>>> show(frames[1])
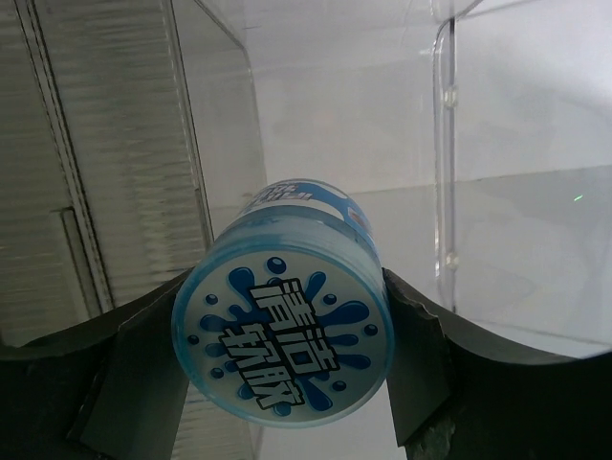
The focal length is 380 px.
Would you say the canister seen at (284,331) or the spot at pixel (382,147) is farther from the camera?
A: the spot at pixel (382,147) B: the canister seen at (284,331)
A

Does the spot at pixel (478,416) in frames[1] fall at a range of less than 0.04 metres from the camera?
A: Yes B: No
B

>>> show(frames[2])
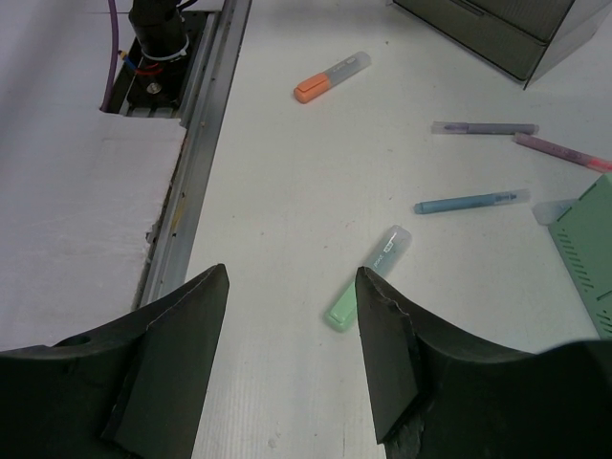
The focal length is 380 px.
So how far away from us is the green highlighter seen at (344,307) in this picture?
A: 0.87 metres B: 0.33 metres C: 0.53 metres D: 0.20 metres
B

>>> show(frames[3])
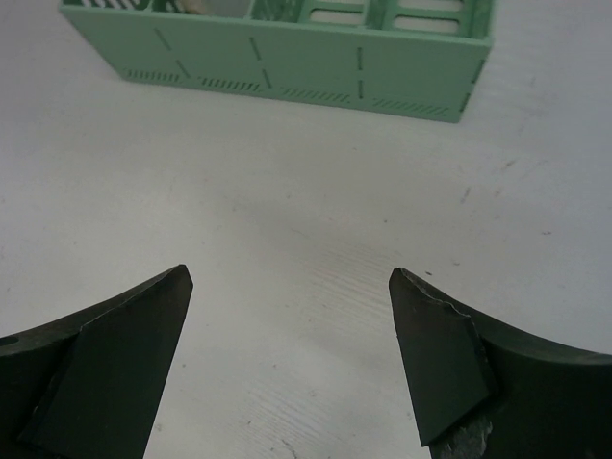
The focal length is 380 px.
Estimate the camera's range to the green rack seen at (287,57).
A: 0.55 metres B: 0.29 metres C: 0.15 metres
B

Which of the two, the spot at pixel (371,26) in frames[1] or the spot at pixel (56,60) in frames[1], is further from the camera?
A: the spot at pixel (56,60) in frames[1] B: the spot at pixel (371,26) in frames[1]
B

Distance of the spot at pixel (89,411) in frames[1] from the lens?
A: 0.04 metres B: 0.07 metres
B

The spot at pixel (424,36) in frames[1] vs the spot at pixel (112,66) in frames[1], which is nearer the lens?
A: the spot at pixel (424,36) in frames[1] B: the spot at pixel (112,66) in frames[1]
B

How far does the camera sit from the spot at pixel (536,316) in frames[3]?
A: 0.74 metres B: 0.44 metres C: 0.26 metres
C

